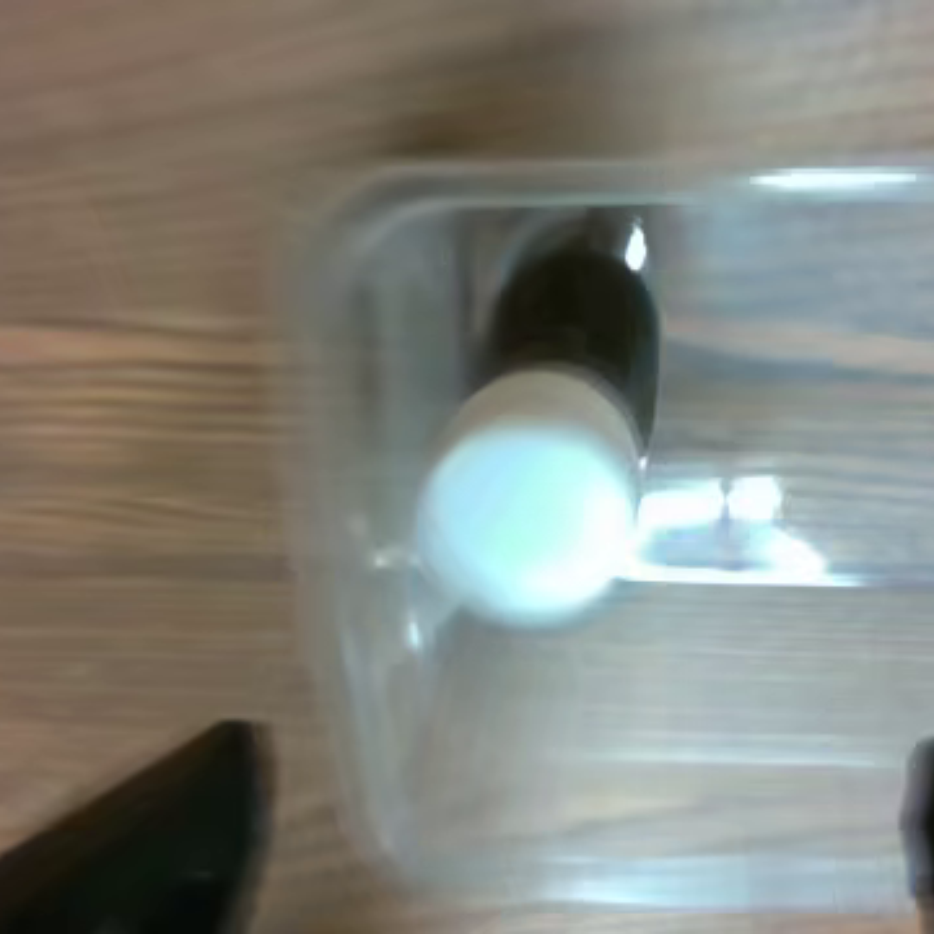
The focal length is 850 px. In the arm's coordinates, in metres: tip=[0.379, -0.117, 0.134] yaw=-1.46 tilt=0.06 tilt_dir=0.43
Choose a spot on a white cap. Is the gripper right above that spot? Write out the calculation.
White cap: at (535, 478)
Going straight down, the gripper lands at: (588, 549)
Gap right in the image ≈ -0.009 m
Gap up in the image ≈ 0.012 m
Image right, in the arm's axes = (cos(yaw), sin(yaw)) = (cos(-1.46), sin(-1.46)) = (0.111, -0.994)
Image up, in the arm's axes = (-sin(yaw), cos(yaw)) = (0.994, 0.111)
Move = gap right · image right + gap up · image up = -0.009 · (0.111, -0.994) + 0.012 · (0.994, 0.111) = (0.011, 0.010) m
New position = tip + move = (0.379, -0.117) + (0.011, 0.010) = (0.390, -0.107) m
Length of the move = √(0.011² + 0.010²) = 0.015 m
Lined up (within 0.02 m)? 0.015 < 0.02, so yes
